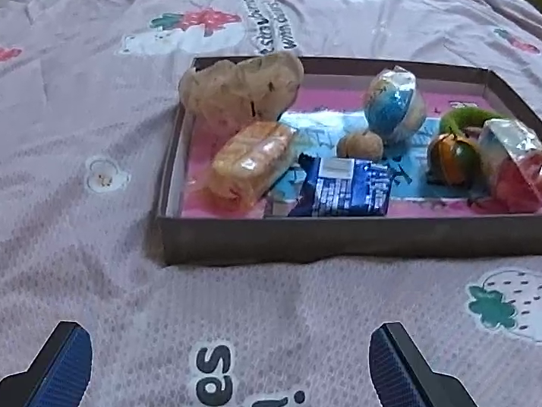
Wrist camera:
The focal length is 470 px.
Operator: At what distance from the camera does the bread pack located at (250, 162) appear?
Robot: 0.293 meters.
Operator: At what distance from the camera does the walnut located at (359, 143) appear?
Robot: 0.311 meters.
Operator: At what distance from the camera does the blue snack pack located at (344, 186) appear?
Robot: 0.278 meters.
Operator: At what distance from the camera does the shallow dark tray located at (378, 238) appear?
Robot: 0.254 meters.
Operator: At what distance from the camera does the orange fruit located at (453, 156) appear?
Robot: 0.298 meters.
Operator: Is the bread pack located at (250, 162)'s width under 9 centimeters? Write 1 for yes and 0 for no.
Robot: 1
